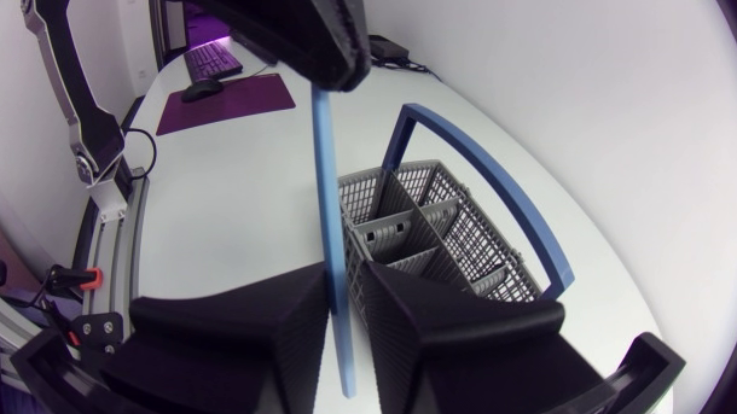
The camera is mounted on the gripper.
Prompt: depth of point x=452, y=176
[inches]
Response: It's roughly 12.7 in from the lens.

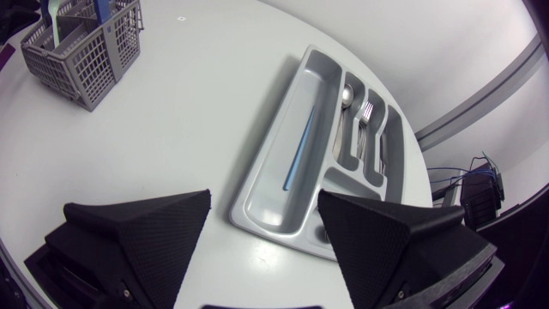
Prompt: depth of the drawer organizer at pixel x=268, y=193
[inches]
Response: It's roughly 10.0 in from the lens.

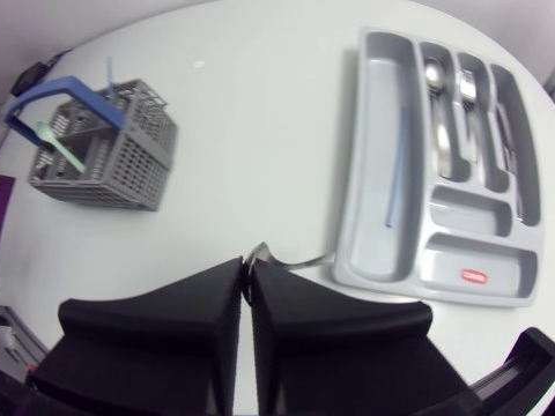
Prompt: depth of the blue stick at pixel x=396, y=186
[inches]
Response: It's roughly 11.7 in from the lens.

